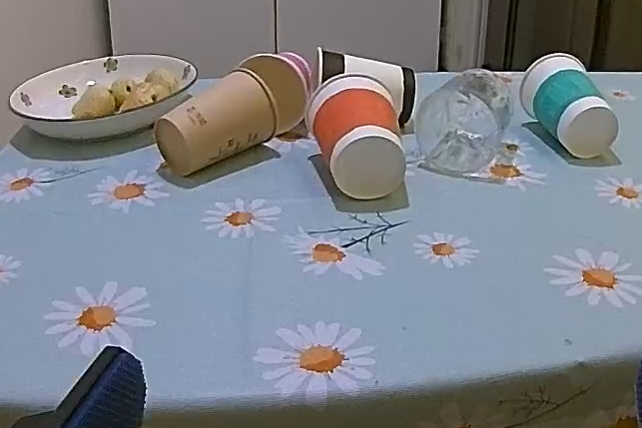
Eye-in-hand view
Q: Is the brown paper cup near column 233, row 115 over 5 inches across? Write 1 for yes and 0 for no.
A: 0
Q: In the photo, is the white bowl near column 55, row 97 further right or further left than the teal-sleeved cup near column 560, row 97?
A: left
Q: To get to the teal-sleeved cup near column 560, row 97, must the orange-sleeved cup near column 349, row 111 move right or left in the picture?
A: right
